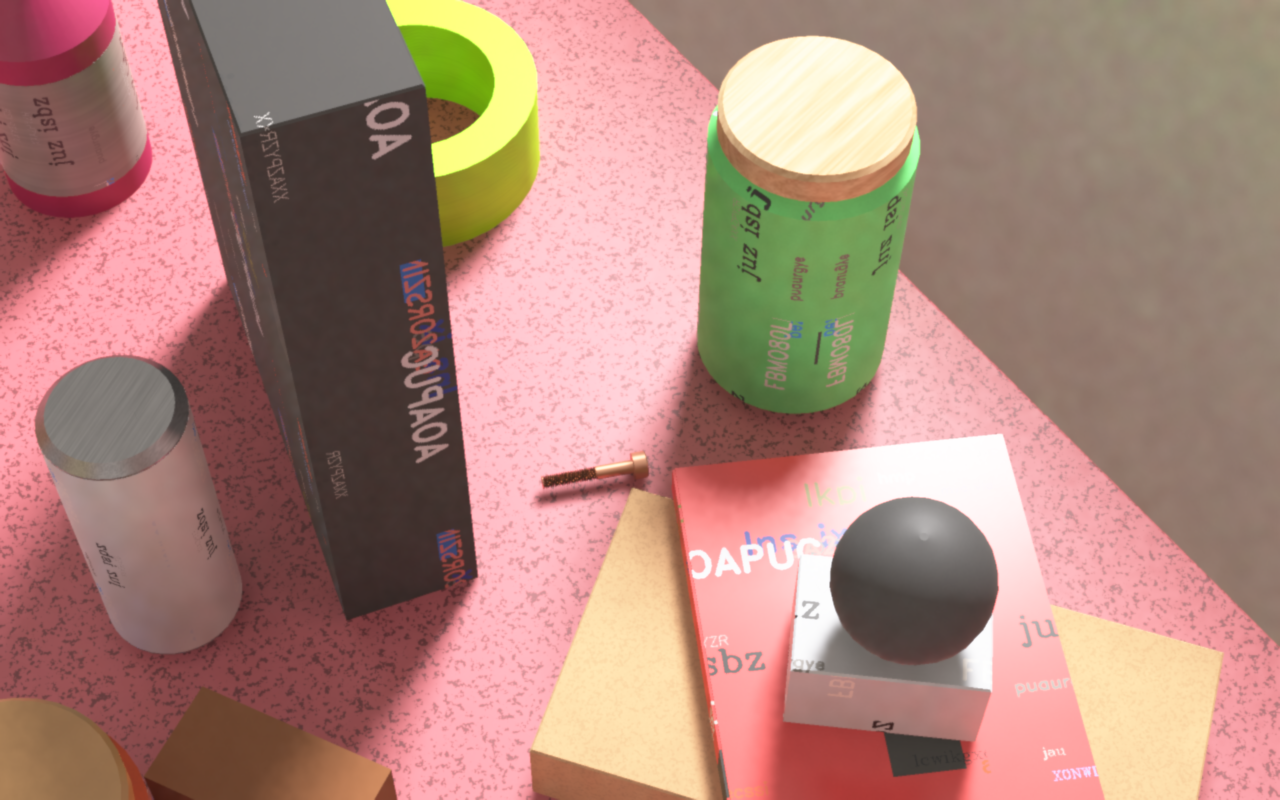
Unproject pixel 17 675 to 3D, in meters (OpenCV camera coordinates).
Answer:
(-0.243, 0.108, 0.796)

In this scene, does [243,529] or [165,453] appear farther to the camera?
[243,529]

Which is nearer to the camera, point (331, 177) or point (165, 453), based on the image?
point (331, 177)

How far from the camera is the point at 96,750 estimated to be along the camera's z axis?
2.157 ft

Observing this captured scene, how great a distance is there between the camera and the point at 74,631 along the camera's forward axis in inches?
31.80

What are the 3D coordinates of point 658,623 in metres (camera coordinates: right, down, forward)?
(0.007, 0.085, 0.772)

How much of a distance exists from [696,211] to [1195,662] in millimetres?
312

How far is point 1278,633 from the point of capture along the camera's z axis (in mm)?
1205

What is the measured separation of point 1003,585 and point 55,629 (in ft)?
1.220

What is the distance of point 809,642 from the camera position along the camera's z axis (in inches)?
27.77

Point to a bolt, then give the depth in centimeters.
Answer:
[601,471], 84.4 centimeters

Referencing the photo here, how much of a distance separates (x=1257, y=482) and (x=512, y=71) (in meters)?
0.505

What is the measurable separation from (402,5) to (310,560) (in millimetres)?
275

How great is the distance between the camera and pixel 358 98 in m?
0.588

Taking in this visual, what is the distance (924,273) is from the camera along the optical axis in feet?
4.424

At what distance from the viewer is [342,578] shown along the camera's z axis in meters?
0.785

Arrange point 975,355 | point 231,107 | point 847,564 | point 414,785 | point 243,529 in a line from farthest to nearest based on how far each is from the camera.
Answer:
point 975,355, point 243,529, point 414,785, point 847,564, point 231,107

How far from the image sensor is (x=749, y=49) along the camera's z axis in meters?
1.400

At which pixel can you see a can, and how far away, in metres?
(141, 501), 0.710 metres
